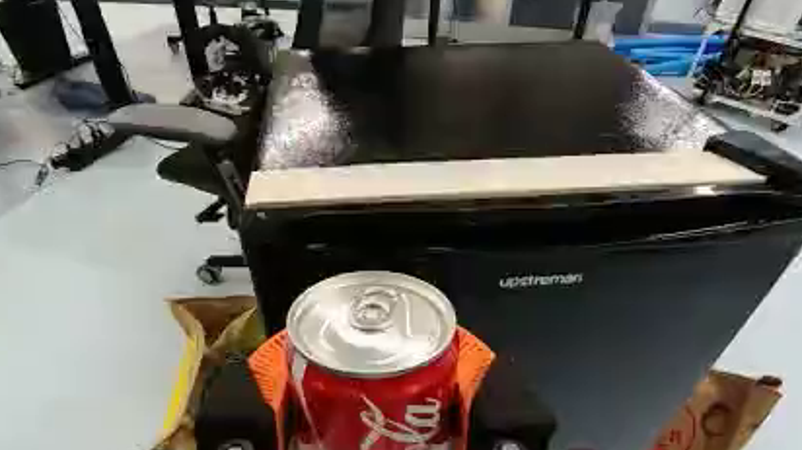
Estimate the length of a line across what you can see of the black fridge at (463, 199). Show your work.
Actual size ≈ 53.0 cm
Edges: (262, 112), (745, 321)
Apparent size = √((745 - 262)² + (321 - 112)²) = 526 px
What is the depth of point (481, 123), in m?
0.472
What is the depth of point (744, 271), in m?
0.403
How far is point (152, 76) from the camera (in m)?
2.799
